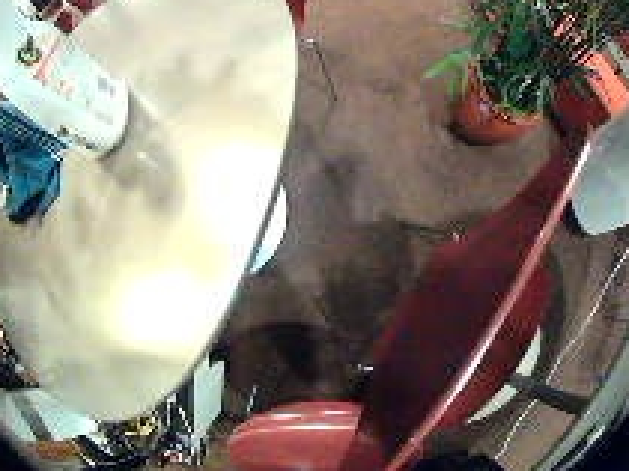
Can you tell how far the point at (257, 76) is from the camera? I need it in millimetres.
About 170 millimetres.
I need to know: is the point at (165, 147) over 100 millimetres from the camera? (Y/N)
Y.
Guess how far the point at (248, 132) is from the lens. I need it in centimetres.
About 16.5 centimetres.
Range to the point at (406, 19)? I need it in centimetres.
About 110.2 centimetres.
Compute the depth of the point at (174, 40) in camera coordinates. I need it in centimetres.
About 18.8 centimetres.
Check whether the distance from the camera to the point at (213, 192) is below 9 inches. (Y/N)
Y.
